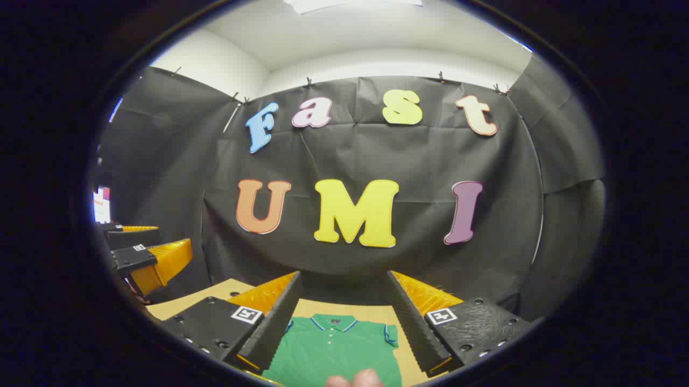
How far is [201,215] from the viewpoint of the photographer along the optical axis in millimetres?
729

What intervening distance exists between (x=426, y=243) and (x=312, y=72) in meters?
1.98

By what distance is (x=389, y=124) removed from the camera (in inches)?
30.05

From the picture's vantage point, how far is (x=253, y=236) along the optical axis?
0.76m

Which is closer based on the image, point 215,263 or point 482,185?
point 482,185

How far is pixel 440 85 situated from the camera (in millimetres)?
743

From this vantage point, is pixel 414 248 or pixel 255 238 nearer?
pixel 414 248

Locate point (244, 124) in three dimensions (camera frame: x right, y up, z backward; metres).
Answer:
(-0.695, 0.573, -0.933)

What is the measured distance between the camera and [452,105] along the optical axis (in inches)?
27.90

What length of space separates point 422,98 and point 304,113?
0.69 meters

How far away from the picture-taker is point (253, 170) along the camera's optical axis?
0.84 m

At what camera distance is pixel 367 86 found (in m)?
0.82

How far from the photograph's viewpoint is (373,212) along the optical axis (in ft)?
2.29

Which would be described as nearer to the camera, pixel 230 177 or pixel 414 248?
pixel 414 248

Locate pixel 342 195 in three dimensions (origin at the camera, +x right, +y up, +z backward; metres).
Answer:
(-0.016, 0.012, -0.734)

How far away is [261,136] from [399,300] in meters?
1.08

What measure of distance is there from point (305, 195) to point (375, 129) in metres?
0.49
